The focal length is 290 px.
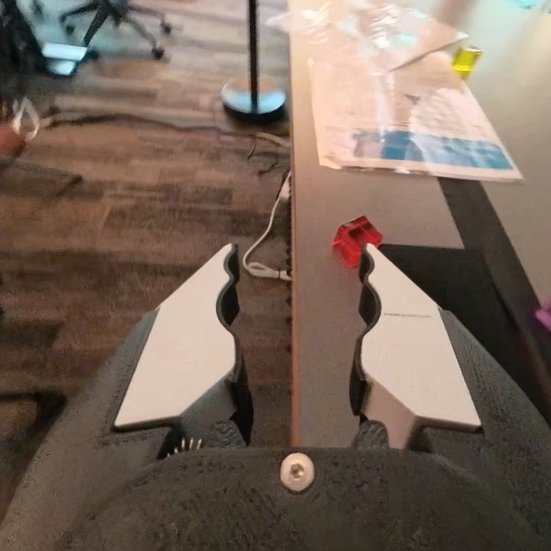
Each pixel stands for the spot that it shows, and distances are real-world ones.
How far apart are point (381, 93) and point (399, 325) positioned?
1.261ft

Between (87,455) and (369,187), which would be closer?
(87,455)

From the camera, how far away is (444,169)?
11.24 inches

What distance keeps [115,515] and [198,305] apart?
2.24 inches

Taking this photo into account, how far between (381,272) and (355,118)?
286 mm

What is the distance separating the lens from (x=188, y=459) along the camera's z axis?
54mm

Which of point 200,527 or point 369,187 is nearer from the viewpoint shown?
point 200,527

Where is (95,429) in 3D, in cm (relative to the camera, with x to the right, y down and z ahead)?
(-3.7, 3.2, 6.5)

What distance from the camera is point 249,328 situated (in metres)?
1.060

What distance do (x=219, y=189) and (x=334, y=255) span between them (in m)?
1.285

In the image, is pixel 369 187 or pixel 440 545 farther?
pixel 369 187

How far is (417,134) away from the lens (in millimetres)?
315

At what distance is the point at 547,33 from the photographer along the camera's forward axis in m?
0.534

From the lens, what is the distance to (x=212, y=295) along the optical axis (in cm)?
10.1

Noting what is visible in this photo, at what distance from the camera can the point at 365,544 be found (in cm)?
4.2

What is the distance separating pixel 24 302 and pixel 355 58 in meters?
1.245

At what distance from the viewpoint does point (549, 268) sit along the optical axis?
0.227 metres

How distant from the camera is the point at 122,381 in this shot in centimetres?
7.4

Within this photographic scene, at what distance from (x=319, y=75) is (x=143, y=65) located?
6.876 feet

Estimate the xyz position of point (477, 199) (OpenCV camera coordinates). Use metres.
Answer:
(0.200, -0.076, 0.267)

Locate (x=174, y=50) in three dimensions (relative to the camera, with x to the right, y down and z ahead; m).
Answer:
(-0.688, -1.574, 2.063)
